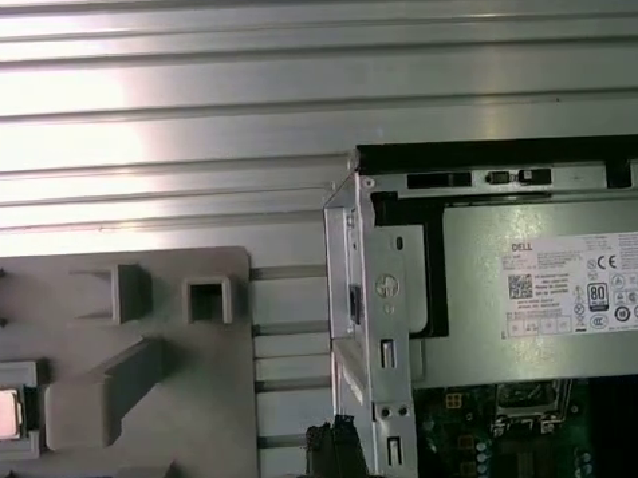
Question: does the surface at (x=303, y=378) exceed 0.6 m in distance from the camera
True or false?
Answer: false

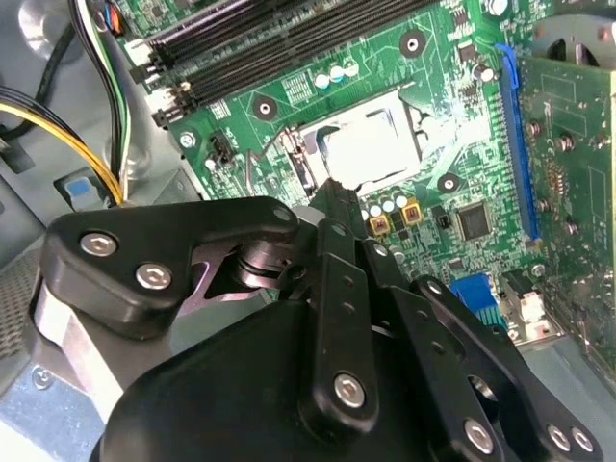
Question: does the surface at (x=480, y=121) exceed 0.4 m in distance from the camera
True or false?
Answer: false

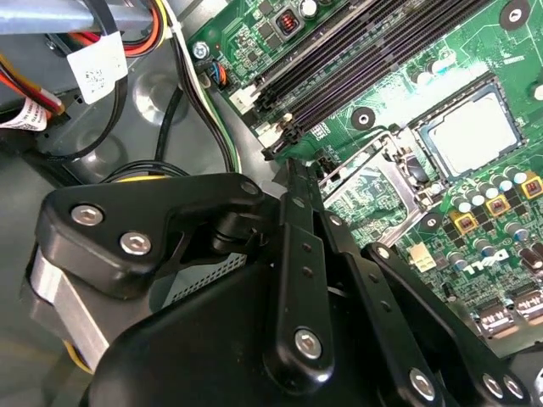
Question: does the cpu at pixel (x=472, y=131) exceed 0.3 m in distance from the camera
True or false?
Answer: false

